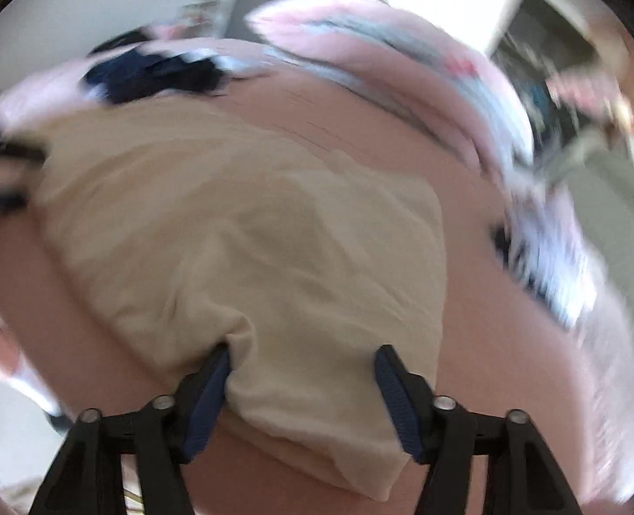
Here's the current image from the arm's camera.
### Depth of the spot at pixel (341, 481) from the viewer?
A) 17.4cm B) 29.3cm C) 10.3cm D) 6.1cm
C

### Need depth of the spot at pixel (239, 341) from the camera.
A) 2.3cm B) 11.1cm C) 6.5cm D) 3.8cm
B

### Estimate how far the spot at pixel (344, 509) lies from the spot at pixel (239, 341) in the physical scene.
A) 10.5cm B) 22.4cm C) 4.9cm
A

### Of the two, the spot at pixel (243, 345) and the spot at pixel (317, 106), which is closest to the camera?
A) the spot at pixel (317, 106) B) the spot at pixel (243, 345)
B

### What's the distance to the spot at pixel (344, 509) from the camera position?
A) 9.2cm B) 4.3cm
A

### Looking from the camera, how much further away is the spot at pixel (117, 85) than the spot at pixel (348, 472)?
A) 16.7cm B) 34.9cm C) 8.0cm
A

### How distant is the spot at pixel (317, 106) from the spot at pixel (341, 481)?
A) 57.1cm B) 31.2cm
A

